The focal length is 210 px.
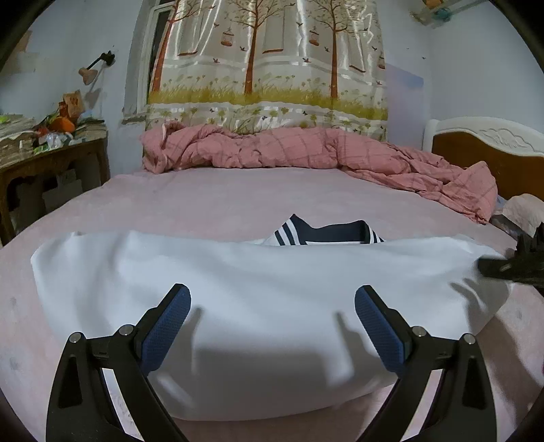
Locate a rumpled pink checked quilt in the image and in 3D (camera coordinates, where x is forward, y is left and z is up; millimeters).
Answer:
(306, 150), at (902, -168, 349)

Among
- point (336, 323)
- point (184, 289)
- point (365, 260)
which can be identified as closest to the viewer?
point (184, 289)

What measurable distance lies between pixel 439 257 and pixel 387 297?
127mm

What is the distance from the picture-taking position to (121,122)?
1024mm

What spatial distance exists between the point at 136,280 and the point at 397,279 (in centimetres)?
24.5

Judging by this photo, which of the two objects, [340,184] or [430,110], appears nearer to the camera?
[340,184]

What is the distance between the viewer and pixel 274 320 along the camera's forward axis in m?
0.136

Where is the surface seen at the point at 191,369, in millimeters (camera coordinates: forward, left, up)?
(100, 48, -88)

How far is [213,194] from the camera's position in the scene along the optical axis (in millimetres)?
529

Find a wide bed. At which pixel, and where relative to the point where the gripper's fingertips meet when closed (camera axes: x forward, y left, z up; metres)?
(238, 204), offset (0.339, 0.071, 0.084)

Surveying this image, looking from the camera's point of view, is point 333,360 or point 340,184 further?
point 340,184

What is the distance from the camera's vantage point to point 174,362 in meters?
0.102

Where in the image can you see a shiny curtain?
(269, 61)

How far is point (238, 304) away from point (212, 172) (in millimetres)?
717

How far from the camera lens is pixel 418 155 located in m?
0.783

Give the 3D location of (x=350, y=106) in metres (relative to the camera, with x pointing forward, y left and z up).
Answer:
(1.060, -0.496, 0.732)

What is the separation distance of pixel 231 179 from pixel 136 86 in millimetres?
1237

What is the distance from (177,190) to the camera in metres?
0.557

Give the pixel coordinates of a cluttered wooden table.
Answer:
(51, 160)

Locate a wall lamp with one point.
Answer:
[90, 72]

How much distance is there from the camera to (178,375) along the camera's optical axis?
95mm

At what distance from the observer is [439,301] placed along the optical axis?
0.146 meters
